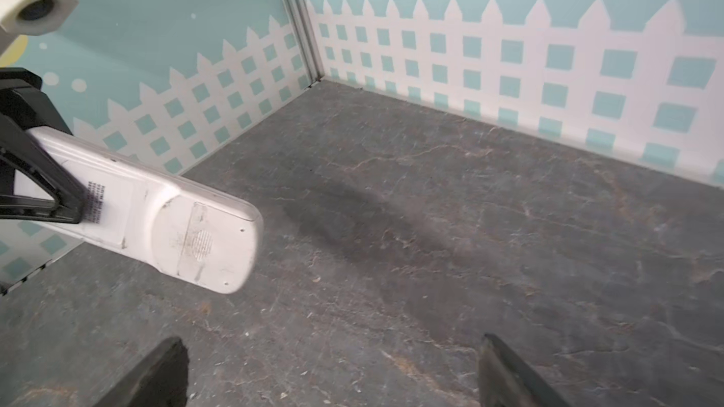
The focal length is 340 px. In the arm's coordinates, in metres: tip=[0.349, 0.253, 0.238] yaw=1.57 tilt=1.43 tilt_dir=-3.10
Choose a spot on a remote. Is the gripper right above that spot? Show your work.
Remote: at (168, 217)
Spot straight below the gripper: below the image
Offset right in the image ~ -0.101 m
Offset up in the image ~ 0.100 m
Image right, in the arm's axes = (cos(yaw), sin(yaw)) = (cos(1.57), sin(1.57)) = (0.001, 1.000)
Image up, in the arm's axes = (-sin(yaw), cos(yaw)) = (-1.000, 0.001)
Move = offset right * image right + offset up * image up = -0.101 * (0.001, 1.000) + 0.100 * (-1.000, 0.001) = (-0.100, -0.101) m
New position = tip + move = (0.349, 0.253) + (-0.100, -0.101) = (0.249, 0.152) m
Length of the move = sqrt((-0.100)**2 + (-0.101)**2) = 0.142 m
Lined up (within 0.02 m)? 0.142 >= 0.02, so no
